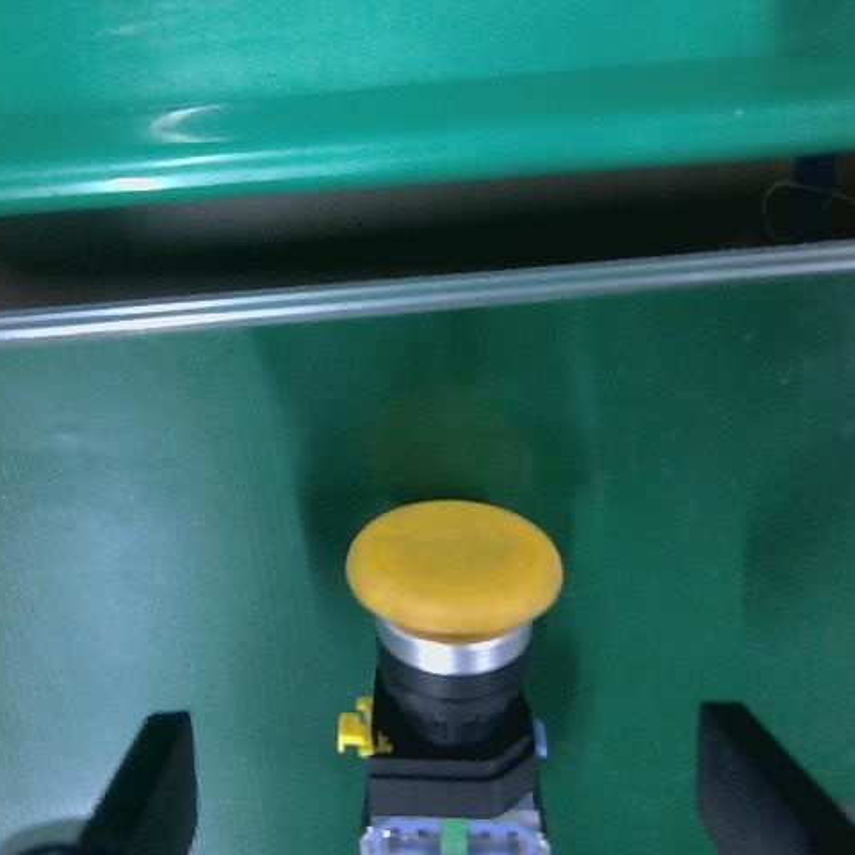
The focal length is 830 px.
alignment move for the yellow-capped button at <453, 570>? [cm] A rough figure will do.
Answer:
Right by 0 cm; up by 3 cm
